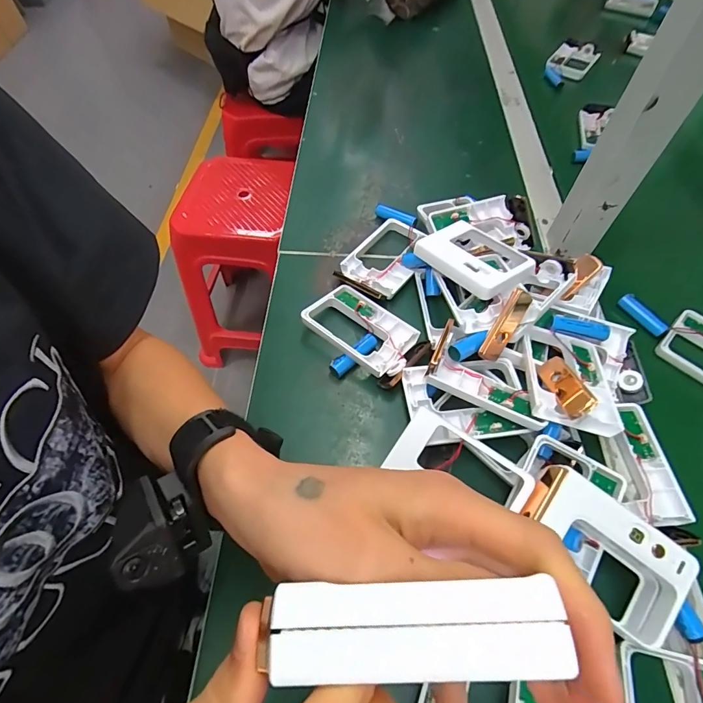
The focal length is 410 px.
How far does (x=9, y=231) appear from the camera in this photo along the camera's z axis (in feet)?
0.673

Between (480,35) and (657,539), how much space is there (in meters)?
0.868

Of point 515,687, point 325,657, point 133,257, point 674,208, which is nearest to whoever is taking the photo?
point 325,657

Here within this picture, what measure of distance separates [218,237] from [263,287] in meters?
0.492

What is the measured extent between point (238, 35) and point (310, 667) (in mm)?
1184

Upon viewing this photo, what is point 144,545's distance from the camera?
0.195 m

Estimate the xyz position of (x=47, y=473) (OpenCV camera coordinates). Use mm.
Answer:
(-155, 62, 210)

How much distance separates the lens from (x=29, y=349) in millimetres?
208

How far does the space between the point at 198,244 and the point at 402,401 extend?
67.6 centimetres

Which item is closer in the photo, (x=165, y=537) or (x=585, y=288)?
(x=165, y=537)

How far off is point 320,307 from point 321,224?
0.456ft

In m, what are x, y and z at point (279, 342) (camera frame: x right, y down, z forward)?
(-0.073, -0.010, 0.412)

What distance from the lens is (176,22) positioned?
6.278 ft

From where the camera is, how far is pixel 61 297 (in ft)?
0.777

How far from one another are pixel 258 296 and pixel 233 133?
479 millimetres

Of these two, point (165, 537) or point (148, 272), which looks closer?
point (165, 537)

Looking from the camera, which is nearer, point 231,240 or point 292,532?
point 292,532

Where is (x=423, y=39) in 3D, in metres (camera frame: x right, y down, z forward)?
(0.136, -0.586, 0.758)

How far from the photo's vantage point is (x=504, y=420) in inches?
12.68

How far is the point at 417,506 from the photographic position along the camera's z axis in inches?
6.36

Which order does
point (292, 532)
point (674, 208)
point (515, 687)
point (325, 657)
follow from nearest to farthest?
point (325, 657)
point (292, 532)
point (515, 687)
point (674, 208)

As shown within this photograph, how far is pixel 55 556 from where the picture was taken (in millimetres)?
238

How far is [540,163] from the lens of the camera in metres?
0.567
